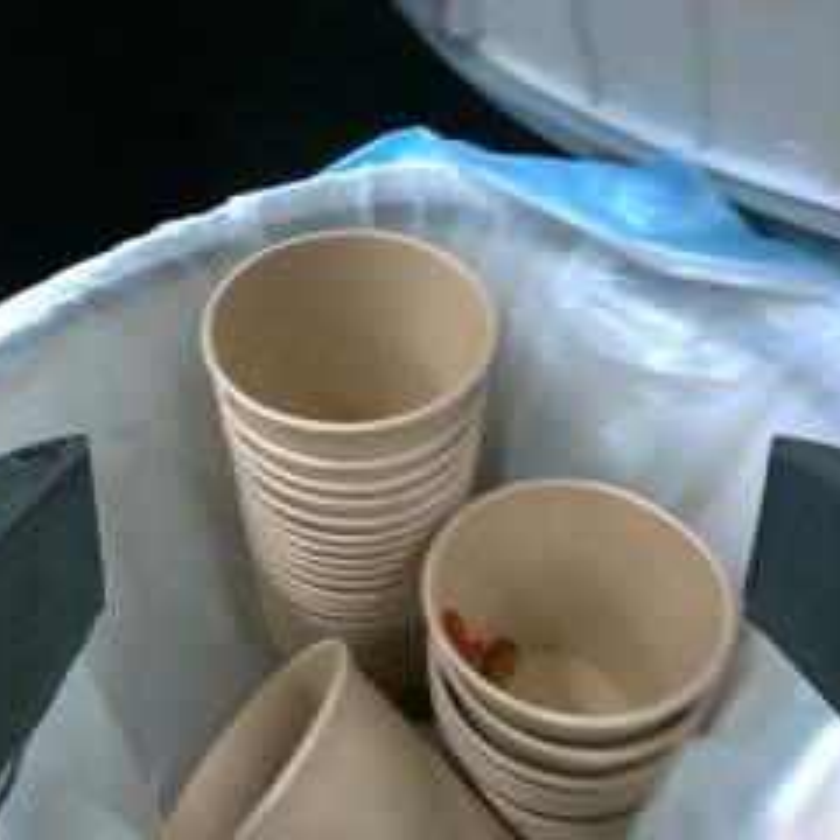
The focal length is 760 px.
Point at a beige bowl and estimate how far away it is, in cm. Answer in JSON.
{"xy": [568, 568], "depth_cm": 23.0}
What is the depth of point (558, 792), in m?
0.18
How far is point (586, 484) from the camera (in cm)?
21.5
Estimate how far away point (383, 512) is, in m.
0.20
